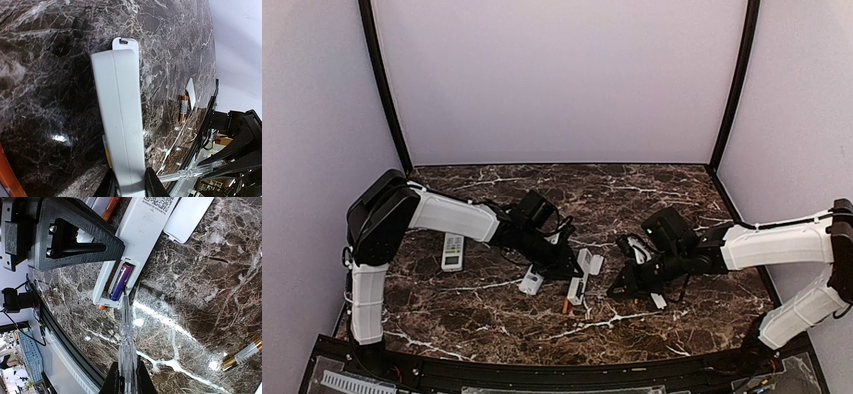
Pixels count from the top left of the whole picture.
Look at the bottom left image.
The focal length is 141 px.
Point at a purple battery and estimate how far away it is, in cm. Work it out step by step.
Pixel: (121, 281)
Edge pixels: (112, 300), (129, 263)
Span in the image = √((129 - 112)² + (300 - 263)²) = 41 px
Physical span ≈ 4.2 cm
Depth = focal length · physical span / span in the image = 141 · 4.2 / 41 = 14.4 cm
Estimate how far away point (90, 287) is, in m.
0.213
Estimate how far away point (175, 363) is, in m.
0.134
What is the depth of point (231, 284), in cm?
9.3
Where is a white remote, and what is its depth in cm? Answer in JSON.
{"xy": [143, 225], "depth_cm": 11.2}
